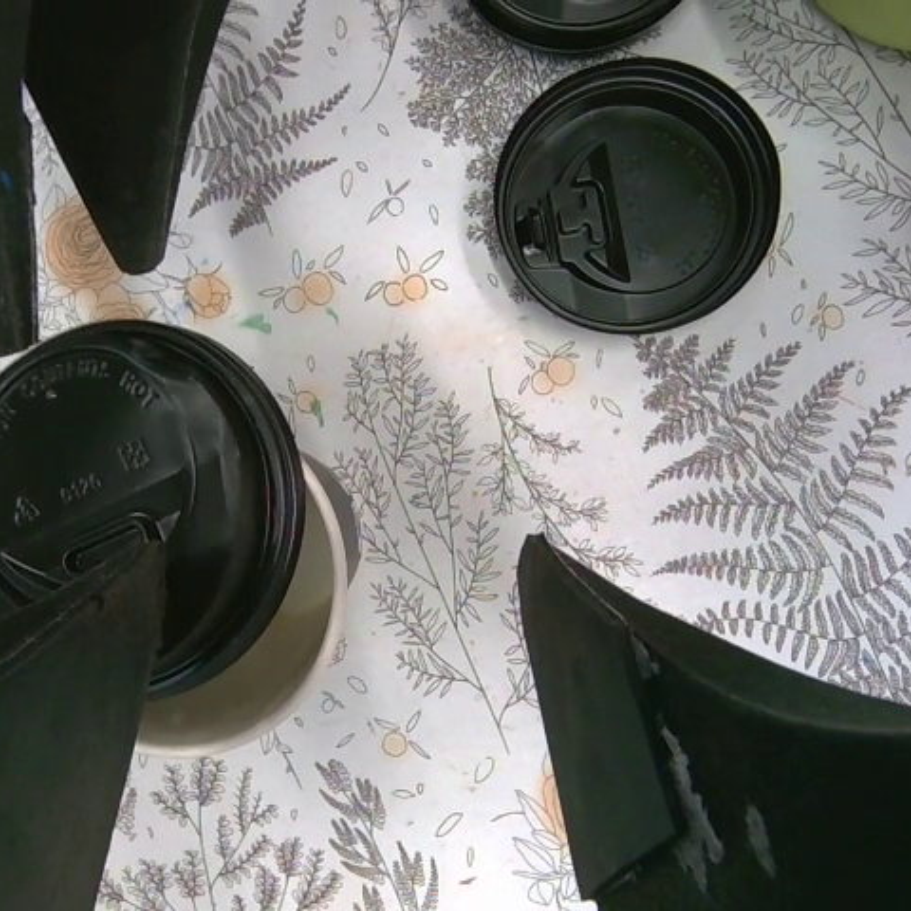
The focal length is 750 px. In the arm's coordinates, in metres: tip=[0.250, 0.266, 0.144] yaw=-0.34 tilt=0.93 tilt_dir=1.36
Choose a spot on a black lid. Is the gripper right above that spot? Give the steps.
Black lid: at (564, 27)
Going straight down, the gripper lands at: (407, 530)
Gap right in the image ~ 0.057 m
Gap up in the image ~ 0.166 m
Image right, in the arm's axes = (cos(yaw), sin(yaw)) = (cos(-0.34), sin(-0.34)) = (0.943, -0.333)
Image up, in the arm's axes = (-sin(yaw), cos(yaw)) = (0.333, 0.943)
Move = gap right * image right + gap up * image up = 0.057 * (0.943, -0.333) + 0.166 * (0.333, 0.943) = (0.109, 0.138) m
Target = tip + move = (0.250, 0.266) + (0.109, 0.138) = (0.359, 0.404) m
Length of the move = sqrt(0.109**2 + 0.138**2) = 0.176 m
Lined up (within 0.02 m)? 0.176 >= 0.02, so no
